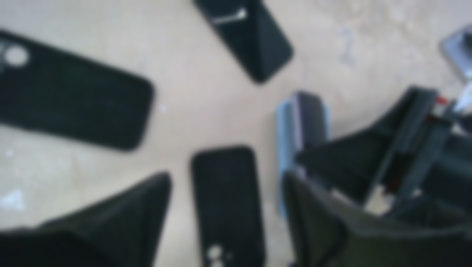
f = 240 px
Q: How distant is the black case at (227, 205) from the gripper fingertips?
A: 13.7 centimetres
